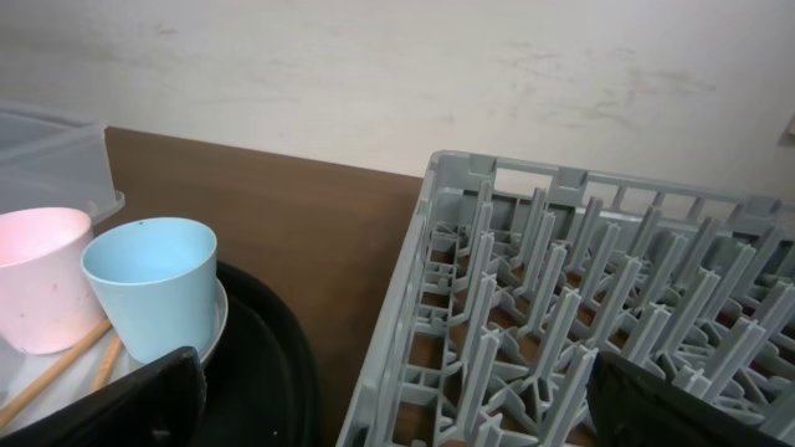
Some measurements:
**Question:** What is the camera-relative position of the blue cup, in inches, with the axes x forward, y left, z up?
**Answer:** (12.0, 7.3, -1.1)

